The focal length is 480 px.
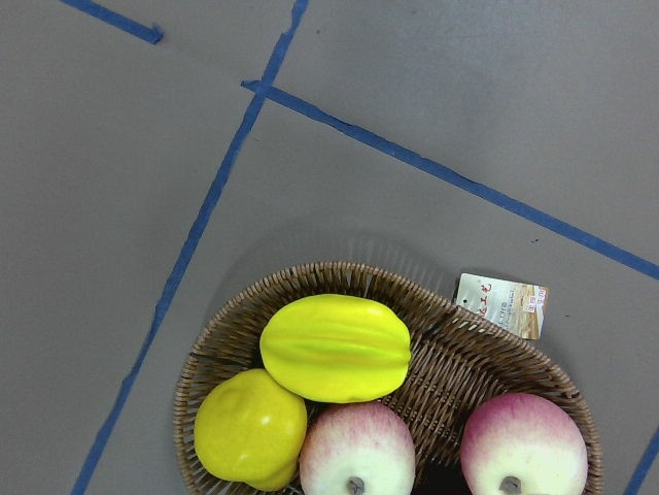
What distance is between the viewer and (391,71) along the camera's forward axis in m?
0.370

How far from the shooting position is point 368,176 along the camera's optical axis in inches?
14.73

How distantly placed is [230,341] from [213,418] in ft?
0.185

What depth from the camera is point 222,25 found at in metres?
0.371

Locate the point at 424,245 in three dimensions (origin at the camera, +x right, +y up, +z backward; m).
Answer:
(0.074, 0.000, -0.376)

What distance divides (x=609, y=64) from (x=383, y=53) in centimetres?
17.5

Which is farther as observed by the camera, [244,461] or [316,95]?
[316,95]

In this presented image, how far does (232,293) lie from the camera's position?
37.9 cm

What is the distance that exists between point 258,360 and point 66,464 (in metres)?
0.182

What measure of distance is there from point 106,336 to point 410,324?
242mm

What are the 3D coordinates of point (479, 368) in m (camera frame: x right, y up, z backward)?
(0.115, -0.095, -0.368)

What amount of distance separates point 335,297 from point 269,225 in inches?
3.36

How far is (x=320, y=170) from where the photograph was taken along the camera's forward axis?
37.4cm

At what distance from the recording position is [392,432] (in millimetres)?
316

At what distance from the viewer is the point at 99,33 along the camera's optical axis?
14.66 inches

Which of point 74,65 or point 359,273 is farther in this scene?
point 74,65

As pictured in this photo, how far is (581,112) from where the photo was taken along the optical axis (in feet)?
1.213

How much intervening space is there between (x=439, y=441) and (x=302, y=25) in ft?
1.119

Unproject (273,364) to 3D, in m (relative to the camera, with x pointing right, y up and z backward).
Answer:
(-0.039, -0.081, -0.327)

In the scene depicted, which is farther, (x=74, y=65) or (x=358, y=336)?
(x=74, y=65)

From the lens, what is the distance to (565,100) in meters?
0.370
